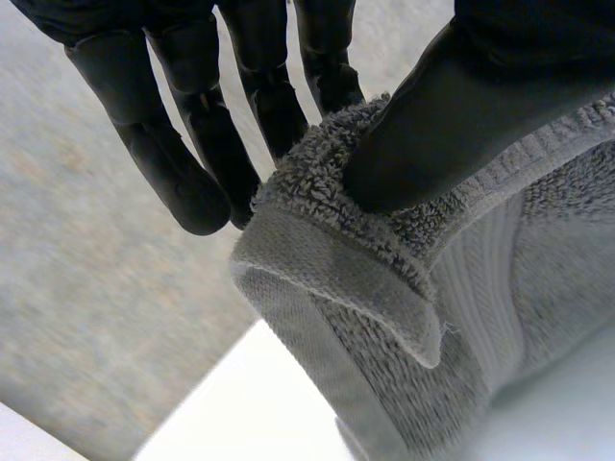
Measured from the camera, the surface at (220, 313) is 68.0 cm away.
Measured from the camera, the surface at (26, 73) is 55.5 cm away.
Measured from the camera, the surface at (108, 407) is 61.5 cm away.
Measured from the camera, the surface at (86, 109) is 58.7 cm away.
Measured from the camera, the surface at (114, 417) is 61.9 cm away.
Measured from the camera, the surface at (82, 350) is 59.9 cm away.
